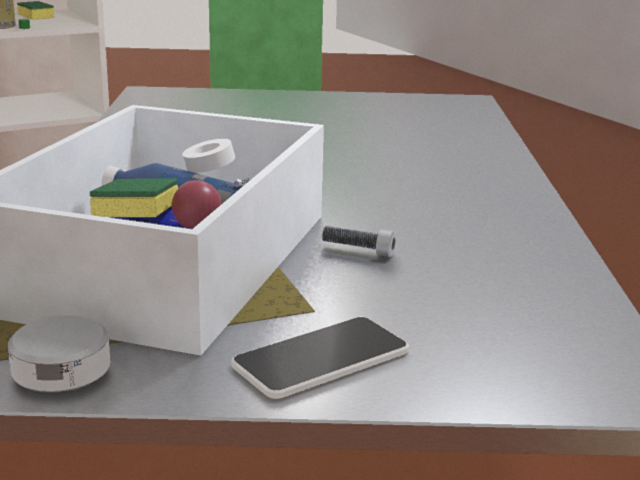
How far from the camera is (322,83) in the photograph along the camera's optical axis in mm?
4659

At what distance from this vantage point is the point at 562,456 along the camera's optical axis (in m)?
1.807

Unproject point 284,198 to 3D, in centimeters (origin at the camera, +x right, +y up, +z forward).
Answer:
(-3.9, 4.6, 104.5)

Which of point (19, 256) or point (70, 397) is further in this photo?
point (19, 256)

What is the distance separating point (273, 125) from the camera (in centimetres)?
116.7

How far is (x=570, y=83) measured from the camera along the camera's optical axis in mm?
4323

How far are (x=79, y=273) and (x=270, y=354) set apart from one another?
193 mm

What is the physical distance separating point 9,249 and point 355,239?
15.46 inches

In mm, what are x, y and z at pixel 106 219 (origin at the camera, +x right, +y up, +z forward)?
(-192, 18, 848)

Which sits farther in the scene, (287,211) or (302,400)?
(287,211)

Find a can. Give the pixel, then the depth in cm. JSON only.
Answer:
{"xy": [59, 354], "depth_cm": 79.1}

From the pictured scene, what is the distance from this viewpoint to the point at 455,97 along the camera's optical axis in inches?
71.44

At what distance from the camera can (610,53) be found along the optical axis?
4.080 m

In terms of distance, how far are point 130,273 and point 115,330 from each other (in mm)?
65

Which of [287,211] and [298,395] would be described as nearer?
[298,395]

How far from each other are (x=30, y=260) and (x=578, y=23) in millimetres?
3759

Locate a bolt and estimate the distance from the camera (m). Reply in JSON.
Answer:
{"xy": [362, 239], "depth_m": 1.090}

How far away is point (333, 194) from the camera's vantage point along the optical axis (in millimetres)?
1285

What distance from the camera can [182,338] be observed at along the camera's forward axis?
865 millimetres
